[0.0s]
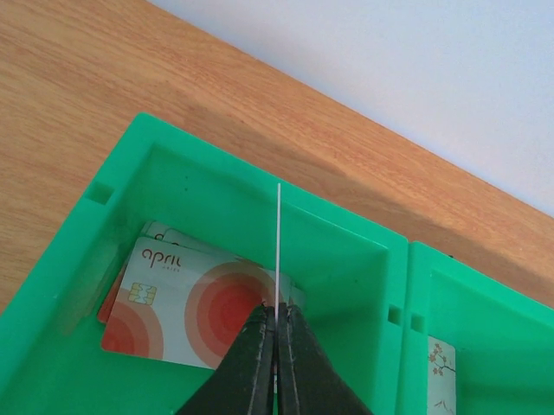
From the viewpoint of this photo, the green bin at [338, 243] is 144 millimeters away.
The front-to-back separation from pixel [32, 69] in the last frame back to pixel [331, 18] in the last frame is 31 millimeters.
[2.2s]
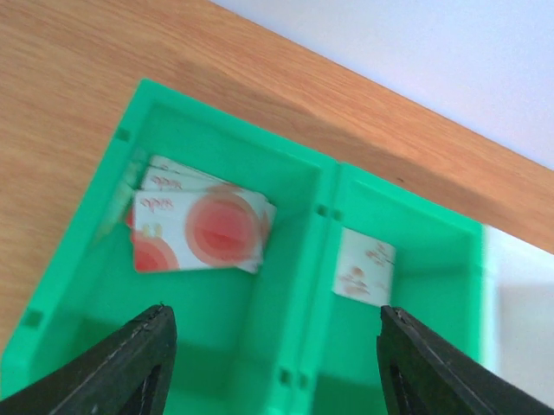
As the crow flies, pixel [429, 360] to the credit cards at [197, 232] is 187 millimeters.
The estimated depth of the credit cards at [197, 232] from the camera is 234 millimeters.
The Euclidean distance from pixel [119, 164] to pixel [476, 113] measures 351 millimeters.
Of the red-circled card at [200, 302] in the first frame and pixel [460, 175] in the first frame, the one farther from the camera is pixel [460, 175] in the first frame.
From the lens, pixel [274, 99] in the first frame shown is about 255 millimeters away.
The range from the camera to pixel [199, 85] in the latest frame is 273 millimeters.
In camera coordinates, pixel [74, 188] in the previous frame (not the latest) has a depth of 176 millimeters.
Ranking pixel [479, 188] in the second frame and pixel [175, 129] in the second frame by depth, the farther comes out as pixel [479, 188] in the second frame.
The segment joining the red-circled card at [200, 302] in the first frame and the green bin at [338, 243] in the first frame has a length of 76 millimeters.
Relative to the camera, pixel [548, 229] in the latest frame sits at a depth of 377 millimeters.
